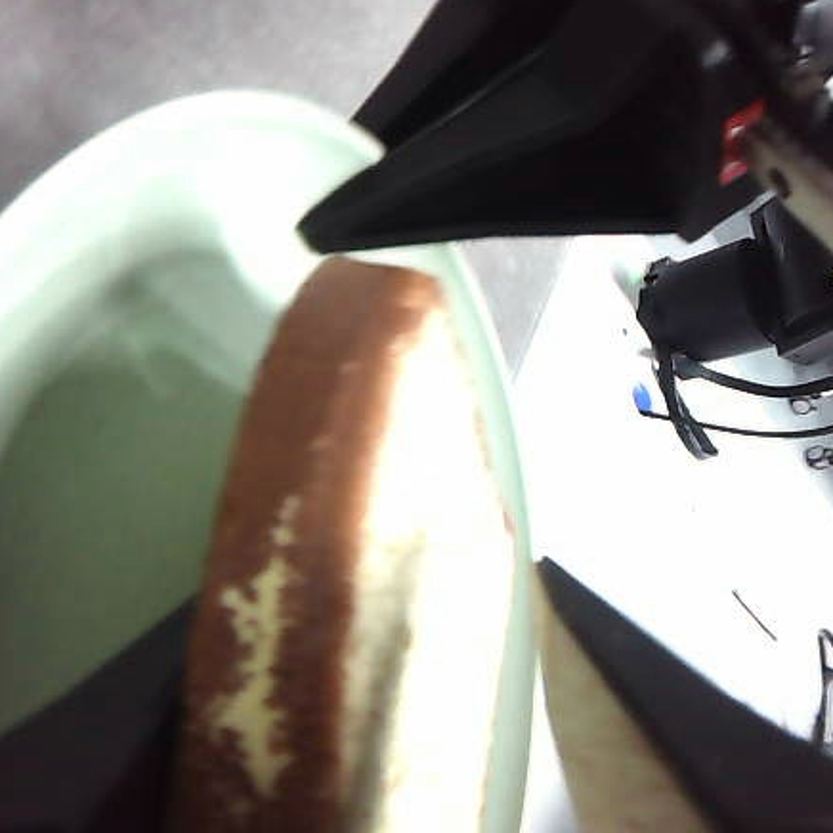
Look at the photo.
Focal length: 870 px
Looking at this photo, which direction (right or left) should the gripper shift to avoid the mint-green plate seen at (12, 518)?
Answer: Right
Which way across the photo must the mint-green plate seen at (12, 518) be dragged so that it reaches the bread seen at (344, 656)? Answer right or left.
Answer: Right
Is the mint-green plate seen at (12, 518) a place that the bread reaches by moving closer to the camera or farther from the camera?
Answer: Farther
